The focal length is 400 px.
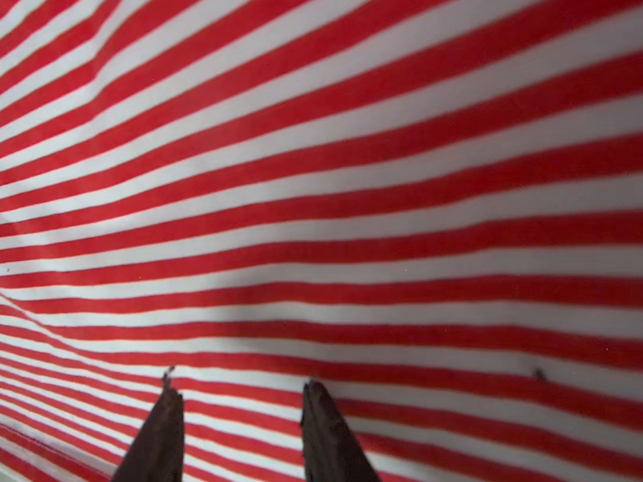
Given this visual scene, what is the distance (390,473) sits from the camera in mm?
108

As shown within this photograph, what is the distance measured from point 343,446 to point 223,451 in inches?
2.75

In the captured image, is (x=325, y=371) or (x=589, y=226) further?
(x=325, y=371)

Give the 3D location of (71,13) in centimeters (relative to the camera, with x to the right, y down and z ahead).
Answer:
(-6.3, -5.3, 8.4)

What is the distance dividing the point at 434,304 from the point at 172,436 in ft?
0.191

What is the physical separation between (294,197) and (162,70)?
41 mm

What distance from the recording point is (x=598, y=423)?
8.4 cm

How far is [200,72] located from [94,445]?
0.528 ft

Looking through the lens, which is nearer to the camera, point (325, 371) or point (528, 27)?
point (528, 27)

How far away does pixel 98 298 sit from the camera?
12.5 centimetres

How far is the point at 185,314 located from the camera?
0.114 metres

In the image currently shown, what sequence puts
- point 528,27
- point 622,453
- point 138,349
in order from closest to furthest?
point 528,27, point 622,453, point 138,349

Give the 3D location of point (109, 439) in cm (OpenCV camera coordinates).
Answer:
(-8.6, 7.5, 15.8)

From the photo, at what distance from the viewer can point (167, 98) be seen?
3.36 inches

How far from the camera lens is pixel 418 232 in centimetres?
8.0

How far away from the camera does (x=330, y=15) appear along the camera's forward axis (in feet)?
0.221

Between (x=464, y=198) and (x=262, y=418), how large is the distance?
0.081m

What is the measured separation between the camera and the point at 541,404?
8.6 centimetres

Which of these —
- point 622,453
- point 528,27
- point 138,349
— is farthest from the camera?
point 138,349

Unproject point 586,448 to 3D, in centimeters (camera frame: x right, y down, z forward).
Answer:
(4.5, 3.3, 8.7)

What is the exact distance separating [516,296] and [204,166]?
0.067m

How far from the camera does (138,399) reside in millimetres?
140
